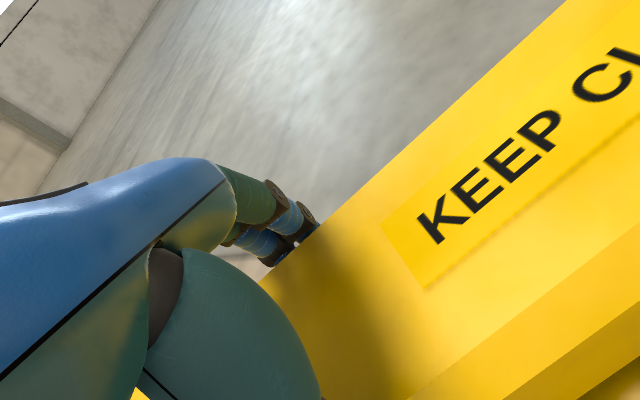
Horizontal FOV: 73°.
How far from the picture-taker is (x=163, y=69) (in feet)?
7.099

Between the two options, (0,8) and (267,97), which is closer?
(267,97)

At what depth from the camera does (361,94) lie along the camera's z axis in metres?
0.911

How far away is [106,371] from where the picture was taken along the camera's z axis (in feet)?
0.209

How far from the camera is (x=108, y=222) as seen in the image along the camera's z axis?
0.077 metres

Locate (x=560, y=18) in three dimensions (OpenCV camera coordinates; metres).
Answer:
(0.088, -0.067, 0.160)

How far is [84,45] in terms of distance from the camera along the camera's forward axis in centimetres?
293.7

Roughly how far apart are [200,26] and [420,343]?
89.40 inches

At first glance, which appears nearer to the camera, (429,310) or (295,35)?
(429,310)

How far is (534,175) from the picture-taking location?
0.133 m

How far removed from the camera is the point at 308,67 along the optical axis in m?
1.136

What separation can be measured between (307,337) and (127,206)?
0.095 metres

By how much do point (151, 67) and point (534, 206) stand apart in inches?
100.29

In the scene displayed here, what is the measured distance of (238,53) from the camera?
5.096 ft

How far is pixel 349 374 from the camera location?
139 mm

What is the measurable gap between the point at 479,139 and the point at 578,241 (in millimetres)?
53

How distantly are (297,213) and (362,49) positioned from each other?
0.893m

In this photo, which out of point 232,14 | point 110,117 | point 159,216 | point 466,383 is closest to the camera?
point 159,216

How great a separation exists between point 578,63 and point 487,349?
0.098 meters

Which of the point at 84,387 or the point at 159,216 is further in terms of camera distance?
the point at 159,216

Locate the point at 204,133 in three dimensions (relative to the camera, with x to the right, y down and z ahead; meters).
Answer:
(-0.363, -0.209, 1.369)

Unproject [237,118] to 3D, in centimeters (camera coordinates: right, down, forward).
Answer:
(-23.9, -23.6, 126.3)

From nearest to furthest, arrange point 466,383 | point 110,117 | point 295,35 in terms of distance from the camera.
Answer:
point 466,383 < point 295,35 < point 110,117
